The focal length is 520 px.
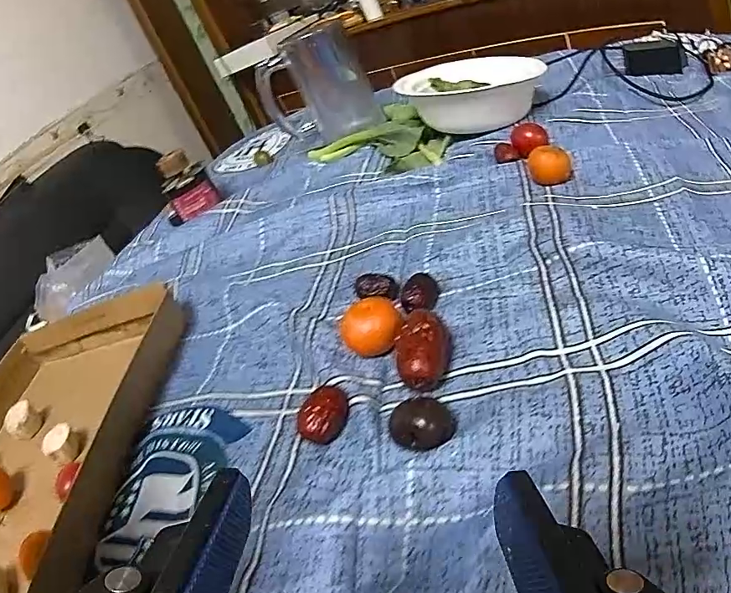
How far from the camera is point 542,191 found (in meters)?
0.36

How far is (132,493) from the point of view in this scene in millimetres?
261

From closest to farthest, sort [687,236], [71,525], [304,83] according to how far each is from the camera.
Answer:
1. [71,525]
2. [687,236]
3. [304,83]

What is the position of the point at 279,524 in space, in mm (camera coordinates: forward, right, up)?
(207, -38, -99)

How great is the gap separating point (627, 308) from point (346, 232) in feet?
0.77

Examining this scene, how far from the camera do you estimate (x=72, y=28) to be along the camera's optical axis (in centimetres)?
135.3

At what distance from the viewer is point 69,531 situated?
0.714ft

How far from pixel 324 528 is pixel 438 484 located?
5.1 centimetres

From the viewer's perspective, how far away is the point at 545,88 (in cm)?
51.7

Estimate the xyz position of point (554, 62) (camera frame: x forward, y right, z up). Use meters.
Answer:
(0.583, 0.240, 0.307)

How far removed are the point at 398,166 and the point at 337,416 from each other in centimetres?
29.9

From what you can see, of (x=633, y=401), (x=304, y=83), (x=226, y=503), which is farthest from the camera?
(x=304, y=83)

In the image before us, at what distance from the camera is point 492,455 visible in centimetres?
19.9

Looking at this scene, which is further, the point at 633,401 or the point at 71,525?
the point at 71,525

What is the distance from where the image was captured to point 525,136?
0.39 meters

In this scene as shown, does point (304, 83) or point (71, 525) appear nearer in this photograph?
point (71, 525)

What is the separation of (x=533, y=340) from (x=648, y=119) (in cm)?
29.0

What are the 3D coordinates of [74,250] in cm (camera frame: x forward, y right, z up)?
(96.0, -61.0, 10.9)

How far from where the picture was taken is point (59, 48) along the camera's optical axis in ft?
4.35

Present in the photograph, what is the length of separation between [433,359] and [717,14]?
96.6 centimetres

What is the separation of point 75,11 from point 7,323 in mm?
1099

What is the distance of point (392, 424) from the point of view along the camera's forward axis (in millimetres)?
217

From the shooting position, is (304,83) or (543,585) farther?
(304,83)
